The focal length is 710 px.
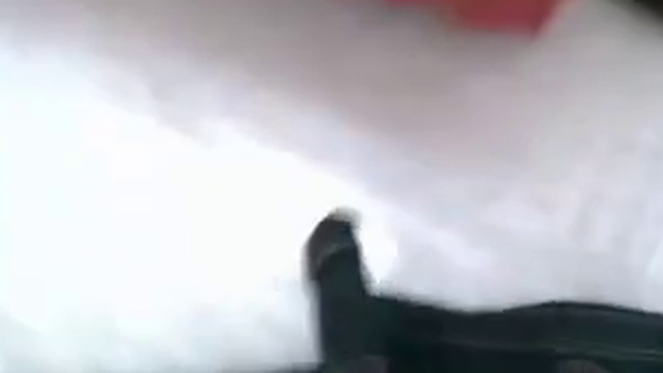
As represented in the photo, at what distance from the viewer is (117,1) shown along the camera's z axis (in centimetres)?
36.6

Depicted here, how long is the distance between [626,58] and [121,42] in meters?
0.242

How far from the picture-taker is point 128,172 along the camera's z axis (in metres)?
0.341

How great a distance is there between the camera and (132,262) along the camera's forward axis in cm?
32.9

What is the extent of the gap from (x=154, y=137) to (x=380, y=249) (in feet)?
0.387

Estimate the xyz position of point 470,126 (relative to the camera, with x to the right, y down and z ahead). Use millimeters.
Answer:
(66, -28, 335)

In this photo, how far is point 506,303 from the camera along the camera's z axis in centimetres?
31.0

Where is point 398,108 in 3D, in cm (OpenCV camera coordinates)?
(3.2, -3.6, 34.0)

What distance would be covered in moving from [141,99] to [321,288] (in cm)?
12.5

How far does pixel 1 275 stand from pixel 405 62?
0.686 feet

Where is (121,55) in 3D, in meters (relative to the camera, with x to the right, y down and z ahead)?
(-0.098, -0.061, 0.357)

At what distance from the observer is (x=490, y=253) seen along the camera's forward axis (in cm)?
31.7

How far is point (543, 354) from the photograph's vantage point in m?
0.293

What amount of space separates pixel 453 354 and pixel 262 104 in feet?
0.481

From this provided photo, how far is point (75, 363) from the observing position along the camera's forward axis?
31.8 cm

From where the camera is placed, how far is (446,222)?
323 millimetres

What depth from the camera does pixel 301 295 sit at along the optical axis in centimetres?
31.9

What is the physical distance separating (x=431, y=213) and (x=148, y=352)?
0.141 m
